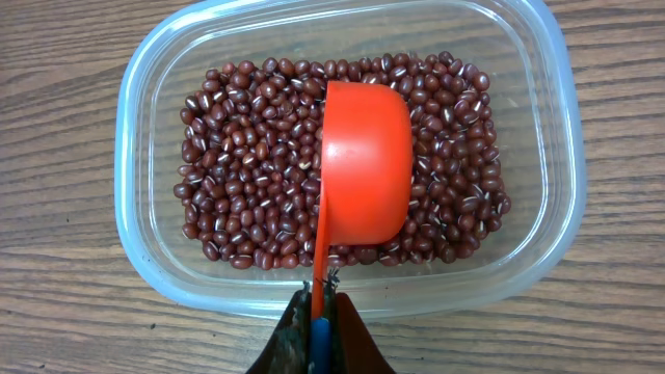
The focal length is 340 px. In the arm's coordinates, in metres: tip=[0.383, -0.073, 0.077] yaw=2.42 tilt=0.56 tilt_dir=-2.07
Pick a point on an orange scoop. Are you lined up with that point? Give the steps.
Orange scoop: at (366, 151)
Spot straight below the gripper: (352, 271)
Error right in the image ~ 0.010 m
Error up in the image ~ 0.046 m
Image right, in the arm's axes = (cos(yaw), sin(yaw)) = (cos(2.42), sin(2.42)) = (-0.751, 0.661)
Image up, in the arm's axes = (-sin(yaw), cos(yaw)) = (-0.661, -0.751)
Move = error right * image right + error up * image up = 0.010 * (-0.751, 0.661) + 0.046 * (-0.661, -0.751) = (-0.038, -0.028) m
Goal = tip + move = (0.383, -0.073) + (-0.038, -0.028) = (0.345, -0.101) m
Length of the move = sqrt((-0.038)**2 + (-0.028)**2) = 0.047 m
Lined up (within 0.02 m)? 0.047 >= 0.02, so no
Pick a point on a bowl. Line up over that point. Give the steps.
Bowl: at (500, 34)
Spot straight below the gripper: (352, 271)
Error right in the image ~ 0.079 m
Error up in the image ~ 0.125 m
Image right, in the arm's axes = (cos(yaw), sin(yaw)) = (cos(2.42), sin(2.42)) = (-0.751, 0.661)
Image up, in the arm's axes = (-sin(yaw), cos(yaw)) = (-0.661, -0.751)
Move = error right * image right + error up * image up = 0.079 * (-0.751, 0.661) + 0.125 * (-0.661, -0.751) = (-0.142, -0.042) m
Goal = tip + move = (0.383, -0.073) + (-0.142, -0.042) = (0.241, -0.115) m
Length of the move = sqrt((-0.142)**2 + (-0.042)**2) = 0.148 m
Lined up to begin with (within 0.02 m)? 0.148 >= 0.02, so no
